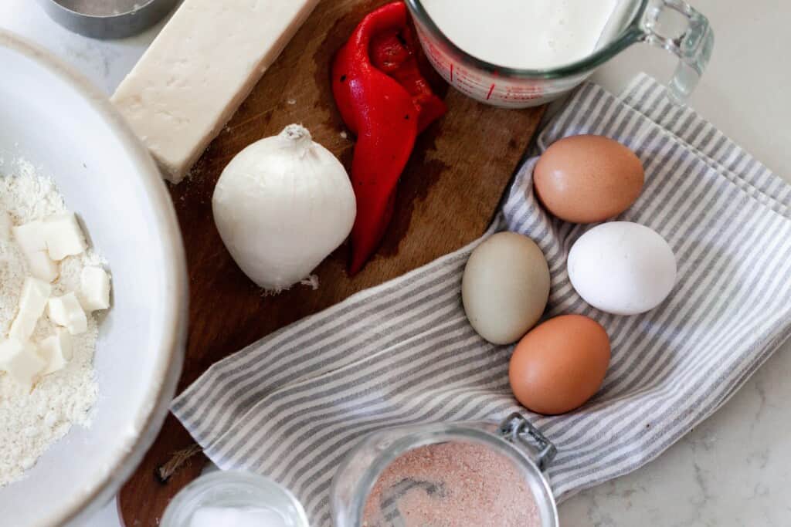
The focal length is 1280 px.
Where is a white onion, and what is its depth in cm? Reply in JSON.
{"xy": [283, 207], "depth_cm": 62.8}
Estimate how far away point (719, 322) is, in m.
0.688
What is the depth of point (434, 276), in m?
0.675
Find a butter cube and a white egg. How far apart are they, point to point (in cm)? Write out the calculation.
Butter cube: at (30, 307), depth ≈ 63.5 cm
White egg: at (622, 268), depth ≈ 65.1 cm
Gap across the image ≈ 29.6 cm
Depth gap = 65.1 − 63.5 = 1.6 cm
Straight-line distance = √(gap across the image² + depth gap²) = √(29.6² + 1.6²) = 29.6 cm
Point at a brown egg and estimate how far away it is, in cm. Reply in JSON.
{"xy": [588, 178], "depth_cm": 65.5}
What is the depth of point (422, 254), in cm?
68.2
